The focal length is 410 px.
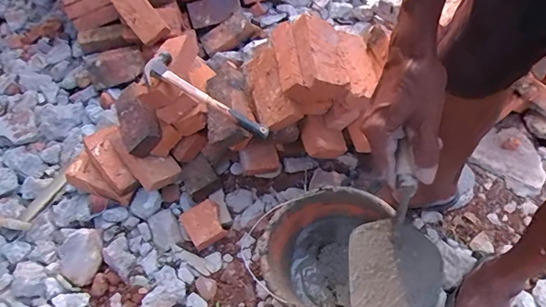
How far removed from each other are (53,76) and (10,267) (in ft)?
1.820

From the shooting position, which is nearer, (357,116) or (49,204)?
(357,116)

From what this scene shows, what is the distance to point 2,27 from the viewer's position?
4.390 ft

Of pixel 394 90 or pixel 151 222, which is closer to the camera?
pixel 394 90

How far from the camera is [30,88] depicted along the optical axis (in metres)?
1.138

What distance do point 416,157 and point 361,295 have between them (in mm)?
134

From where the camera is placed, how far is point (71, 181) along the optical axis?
92.7 centimetres

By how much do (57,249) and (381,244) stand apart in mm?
778

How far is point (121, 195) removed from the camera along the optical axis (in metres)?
0.900

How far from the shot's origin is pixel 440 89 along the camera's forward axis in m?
0.360

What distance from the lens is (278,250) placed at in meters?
0.756

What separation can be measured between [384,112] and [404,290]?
0.526 feet

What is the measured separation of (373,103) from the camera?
1.278 ft

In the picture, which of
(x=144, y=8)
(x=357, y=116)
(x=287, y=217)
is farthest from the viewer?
(x=144, y=8)

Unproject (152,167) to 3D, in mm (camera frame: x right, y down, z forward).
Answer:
(-255, 29, 863)

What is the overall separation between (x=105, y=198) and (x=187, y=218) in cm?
19.8

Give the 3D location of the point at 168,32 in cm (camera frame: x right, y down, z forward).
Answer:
(-28.4, -32.9, 111.3)

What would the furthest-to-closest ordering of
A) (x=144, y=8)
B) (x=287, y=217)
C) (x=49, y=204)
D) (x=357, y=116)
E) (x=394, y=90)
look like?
(x=144, y=8) > (x=49, y=204) > (x=357, y=116) > (x=287, y=217) > (x=394, y=90)

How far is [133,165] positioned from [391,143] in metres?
0.655

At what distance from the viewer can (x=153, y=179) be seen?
859 millimetres

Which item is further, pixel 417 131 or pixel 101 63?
pixel 101 63

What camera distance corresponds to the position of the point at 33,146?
3.416ft

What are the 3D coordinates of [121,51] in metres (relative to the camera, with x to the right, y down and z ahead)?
(-0.413, -0.276, 1.110)
